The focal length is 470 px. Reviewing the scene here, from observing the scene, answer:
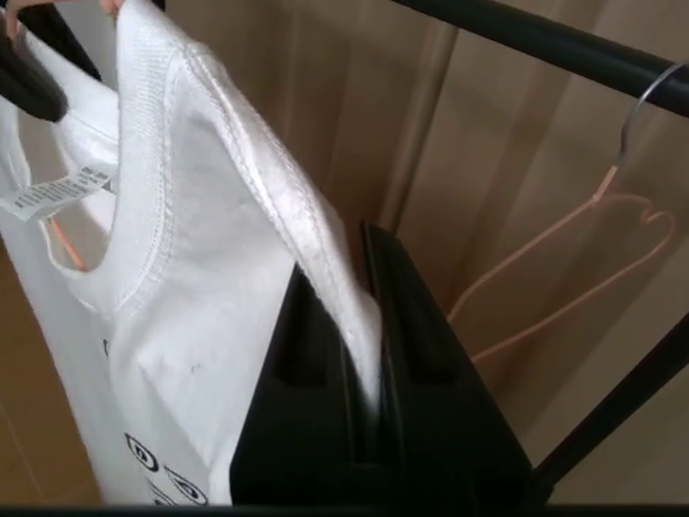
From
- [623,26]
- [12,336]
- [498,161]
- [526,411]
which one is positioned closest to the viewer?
[623,26]

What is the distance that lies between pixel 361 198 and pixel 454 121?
279mm

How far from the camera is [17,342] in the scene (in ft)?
4.307

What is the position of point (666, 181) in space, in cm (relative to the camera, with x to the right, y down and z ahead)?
(37.5, -9.0, 55.9)

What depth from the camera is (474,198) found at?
751 mm

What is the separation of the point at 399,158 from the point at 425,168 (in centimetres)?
5.4

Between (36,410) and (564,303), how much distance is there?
1299 millimetres

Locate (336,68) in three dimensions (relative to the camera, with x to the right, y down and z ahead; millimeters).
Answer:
(-14, -330, 803)

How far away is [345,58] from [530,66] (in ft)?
1.037

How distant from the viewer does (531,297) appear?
77.1cm

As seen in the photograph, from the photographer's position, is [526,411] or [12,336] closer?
[526,411]

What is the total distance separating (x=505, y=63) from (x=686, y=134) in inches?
8.62

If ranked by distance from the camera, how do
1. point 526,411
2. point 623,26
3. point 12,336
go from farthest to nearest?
point 12,336 > point 526,411 > point 623,26

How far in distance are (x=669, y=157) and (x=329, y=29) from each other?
0.524 m

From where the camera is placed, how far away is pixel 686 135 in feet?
1.717

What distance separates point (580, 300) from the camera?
71.5 cm

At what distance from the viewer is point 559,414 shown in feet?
2.821

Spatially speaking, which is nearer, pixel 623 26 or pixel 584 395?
pixel 623 26

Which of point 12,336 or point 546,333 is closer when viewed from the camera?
point 546,333

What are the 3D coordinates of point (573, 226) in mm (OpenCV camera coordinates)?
(319, -45, 664)

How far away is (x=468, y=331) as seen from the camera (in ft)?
2.988

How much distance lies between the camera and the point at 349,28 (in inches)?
29.04

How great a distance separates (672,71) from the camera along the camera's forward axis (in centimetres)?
25.3
